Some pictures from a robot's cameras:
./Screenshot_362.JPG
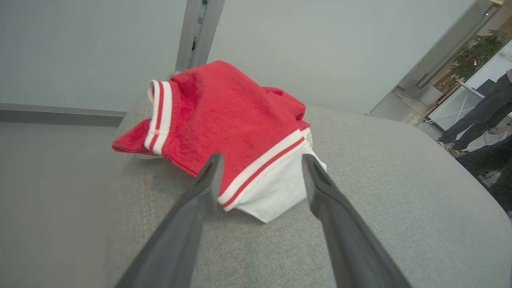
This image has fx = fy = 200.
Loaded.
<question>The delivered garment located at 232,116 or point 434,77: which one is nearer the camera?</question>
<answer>When the delivered garment located at 232,116 and point 434,77 are compared by distance to the camera, the closer is the delivered garment located at 232,116.</answer>
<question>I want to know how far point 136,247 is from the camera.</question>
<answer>The depth of point 136,247 is 14.5 cm.</answer>
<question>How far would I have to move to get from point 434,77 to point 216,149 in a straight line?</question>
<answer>Point 216,149 lies at a distance from point 434,77 of about 389.8 cm.</answer>
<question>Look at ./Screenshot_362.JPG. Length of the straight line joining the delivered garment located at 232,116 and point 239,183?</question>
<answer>The segment joining the delivered garment located at 232,116 and point 239,183 has a length of 4.8 cm.</answer>
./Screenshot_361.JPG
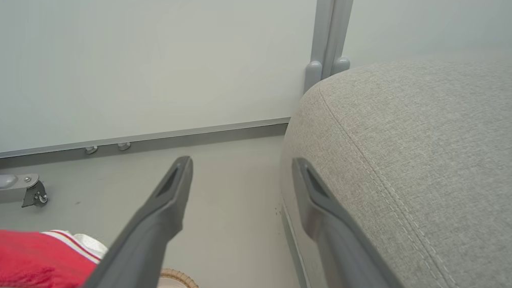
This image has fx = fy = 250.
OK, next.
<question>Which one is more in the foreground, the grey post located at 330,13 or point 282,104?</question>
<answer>Depth-wise, of the grey post located at 330,13 and point 282,104, the nearer is the grey post located at 330,13.</answer>
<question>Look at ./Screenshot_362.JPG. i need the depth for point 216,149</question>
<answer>The estimated depth of point 216,149 from the camera is 13.0 cm.</answer>
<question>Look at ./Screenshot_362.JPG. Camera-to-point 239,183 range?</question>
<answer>Measured from the camera, point 239,183 is 12.9 cm away.</answer>
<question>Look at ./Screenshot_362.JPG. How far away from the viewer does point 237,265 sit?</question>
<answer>The camera sees point 237,265 at a depth of 13.0 cm.</answer>
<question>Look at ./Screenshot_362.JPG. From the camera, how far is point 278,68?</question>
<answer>Along the camera's viewing axis, point 278,68 is 59.8 cm out.</answer>
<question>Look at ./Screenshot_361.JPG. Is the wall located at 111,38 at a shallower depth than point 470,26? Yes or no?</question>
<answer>Yes</answer>
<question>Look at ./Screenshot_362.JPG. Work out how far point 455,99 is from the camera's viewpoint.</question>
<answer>Point 455,99 sits 209.4 cm from the camera.</answer>
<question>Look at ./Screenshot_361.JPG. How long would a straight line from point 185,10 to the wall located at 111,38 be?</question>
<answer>The vector from point 185,10 to the wall located at 111,38 has a length of 15.8 cm.</answer>
